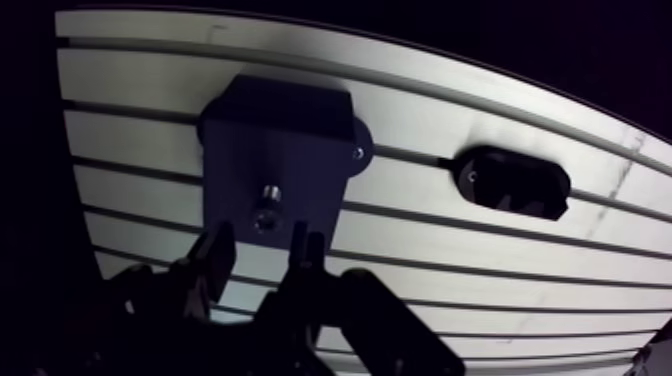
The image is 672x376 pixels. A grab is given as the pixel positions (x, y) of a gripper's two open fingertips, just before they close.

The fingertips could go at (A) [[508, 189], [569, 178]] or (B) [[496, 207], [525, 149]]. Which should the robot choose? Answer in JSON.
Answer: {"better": "B", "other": "too_narrow"}

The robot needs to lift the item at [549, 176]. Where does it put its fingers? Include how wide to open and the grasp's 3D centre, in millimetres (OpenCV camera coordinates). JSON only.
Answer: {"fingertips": [[509, 217], [526, 143]], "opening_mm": 66, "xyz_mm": [140, -12, 264]}

